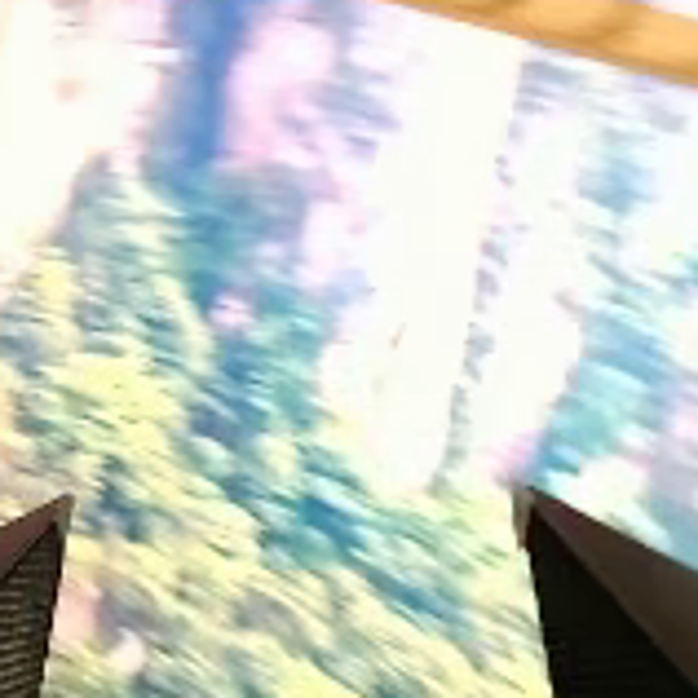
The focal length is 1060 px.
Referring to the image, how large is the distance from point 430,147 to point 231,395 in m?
0.117

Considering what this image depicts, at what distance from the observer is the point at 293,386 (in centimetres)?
39.2

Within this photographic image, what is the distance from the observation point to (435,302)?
391 mm

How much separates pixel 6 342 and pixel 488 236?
0.185 meters

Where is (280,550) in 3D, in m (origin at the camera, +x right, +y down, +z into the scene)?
(-0.025, 0.074, 0.389)

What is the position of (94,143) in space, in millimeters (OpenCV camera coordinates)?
(-97, -79, 401)

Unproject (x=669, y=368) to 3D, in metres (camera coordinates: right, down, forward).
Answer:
(0.112, 0.007, 0.384)

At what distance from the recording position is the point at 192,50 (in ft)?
1.314

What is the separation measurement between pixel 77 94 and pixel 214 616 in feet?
0.671

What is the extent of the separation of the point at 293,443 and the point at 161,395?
0.174 feet

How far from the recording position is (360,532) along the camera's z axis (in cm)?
38.8

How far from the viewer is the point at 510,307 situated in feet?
1.276

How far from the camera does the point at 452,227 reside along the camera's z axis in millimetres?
392

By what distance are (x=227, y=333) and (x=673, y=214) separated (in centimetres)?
16.5

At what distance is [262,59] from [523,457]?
0.176 m

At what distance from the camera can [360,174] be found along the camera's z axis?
39.5cm

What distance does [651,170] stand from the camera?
0.388 metres

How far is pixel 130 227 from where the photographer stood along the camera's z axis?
15.68 inches
